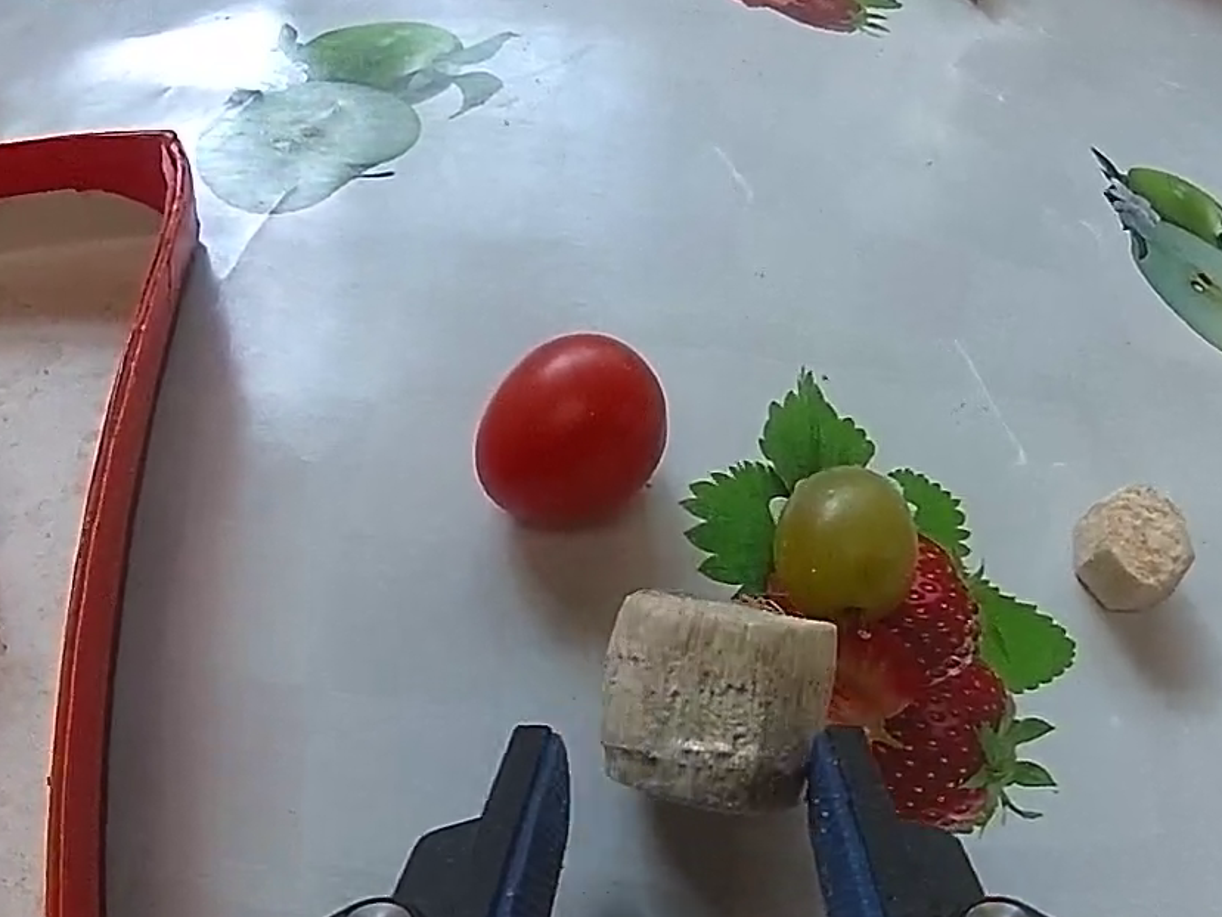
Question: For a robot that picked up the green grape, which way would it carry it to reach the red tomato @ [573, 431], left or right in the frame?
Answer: left

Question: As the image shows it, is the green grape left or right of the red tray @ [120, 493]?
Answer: right

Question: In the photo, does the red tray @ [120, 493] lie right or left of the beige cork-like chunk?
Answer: left

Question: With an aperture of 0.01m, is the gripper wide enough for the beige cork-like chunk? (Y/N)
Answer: N

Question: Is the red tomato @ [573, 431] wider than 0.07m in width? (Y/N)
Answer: N

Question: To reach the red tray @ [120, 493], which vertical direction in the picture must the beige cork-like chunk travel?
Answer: up

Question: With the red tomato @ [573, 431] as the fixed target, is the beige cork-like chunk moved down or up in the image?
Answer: up

